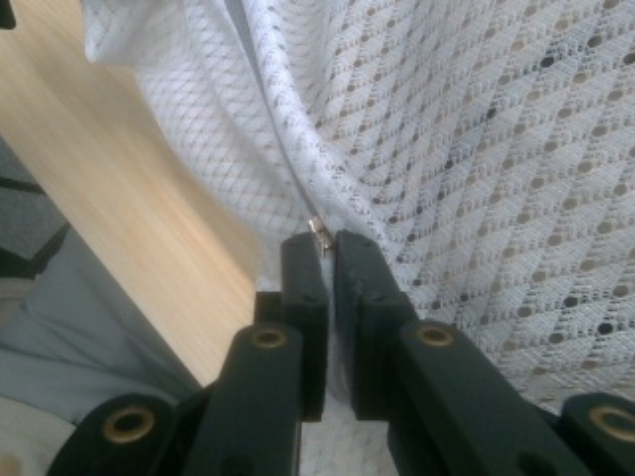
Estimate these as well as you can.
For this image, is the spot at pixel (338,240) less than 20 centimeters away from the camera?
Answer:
Yes
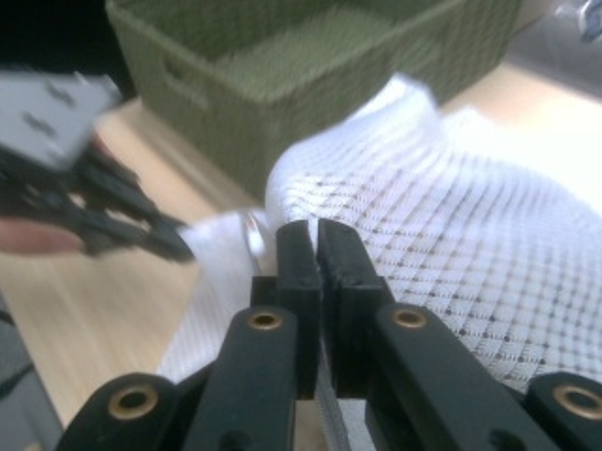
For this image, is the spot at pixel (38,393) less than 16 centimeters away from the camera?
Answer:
No
